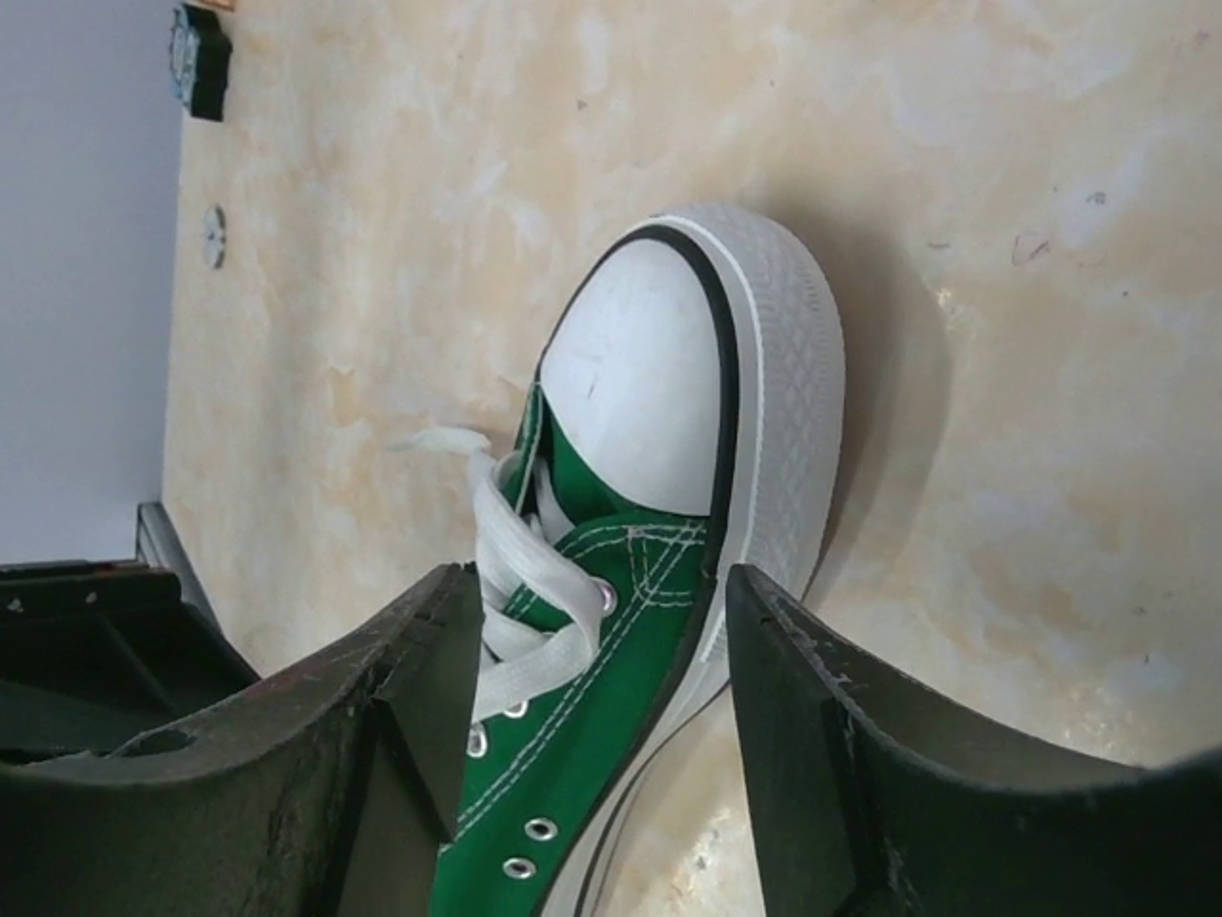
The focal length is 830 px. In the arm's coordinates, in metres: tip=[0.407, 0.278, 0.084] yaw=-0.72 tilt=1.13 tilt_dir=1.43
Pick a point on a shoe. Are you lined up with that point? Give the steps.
Shoe: at (661, 482)
Going straight down, the gripper lands at: (707, 564)
Gap right in the picture ~ -0.007 m
Gap up in the picture ~ 0.017 m
Picture right, in the arm's axes = (cos(yaw), sin(yaw)) = (cos(-0.72), sin(-0.72)) = (0.752, -0.659)
Picture up, in the arm's axes = (-sin(yaw), cos(yaw)) = (0.659, 0.752)
Move = gap right * picture right + gap up * picture up = -0.007 * (0.752, -0.659) + 0.017 * (0.659, 0.752) = (0.006, 0.017) m
New position = tip + move = (0.407, 0.278) + (0.006, 0.017) = (0.413, 0.295) m
Distance to move = sqrt(0.006**2 + 0.017**2) = 0.018 m
Lined up (within 0.02 m)? 0.018 < 0.02, so yes
